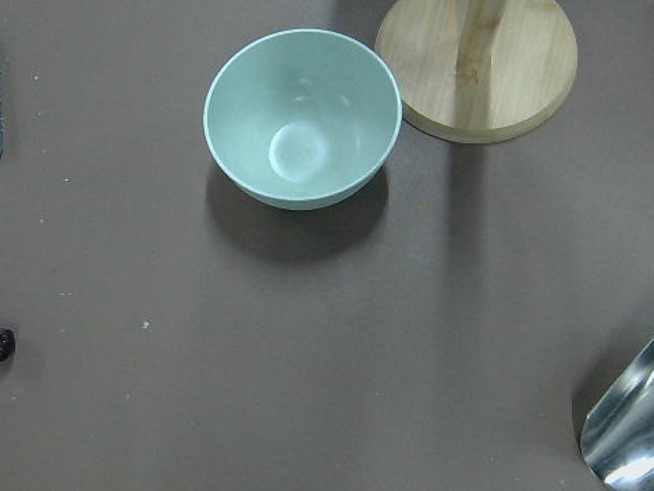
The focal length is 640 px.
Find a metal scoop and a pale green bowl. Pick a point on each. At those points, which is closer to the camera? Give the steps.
Metal scoop: pixel (644, 433), depth: about 38.8 cm
Pale green bowl: pixel (305, 105), depth: about 48.4 cm
Depths: 38.8 < 48.4
Closer to the camera: metal scoop
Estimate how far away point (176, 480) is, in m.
0.431
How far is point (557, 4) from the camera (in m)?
0.492
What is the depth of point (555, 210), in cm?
45.6
